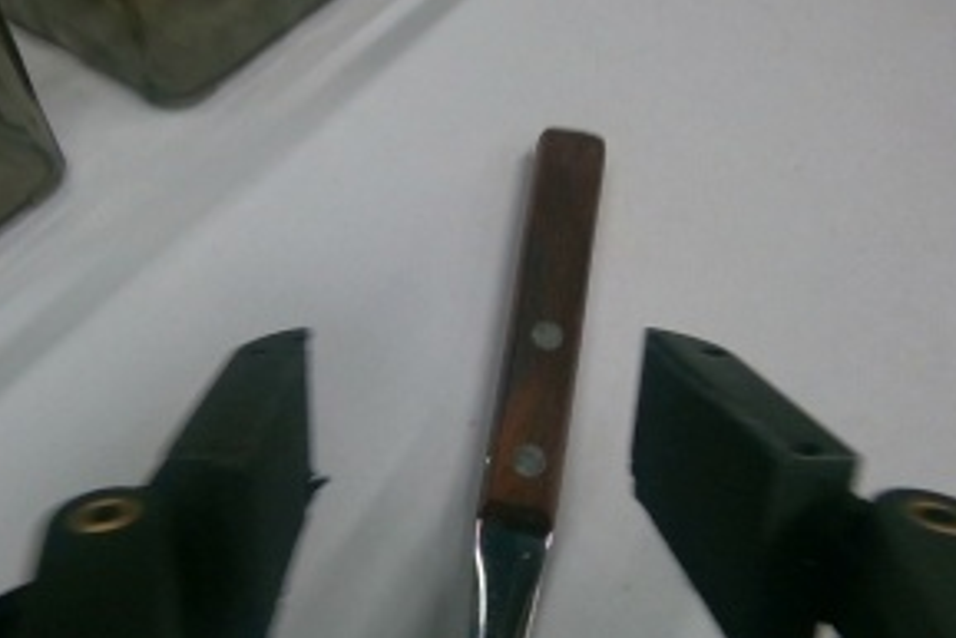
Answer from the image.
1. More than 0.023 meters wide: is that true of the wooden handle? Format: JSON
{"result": false}
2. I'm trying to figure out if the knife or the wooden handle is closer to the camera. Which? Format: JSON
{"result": "knife"}
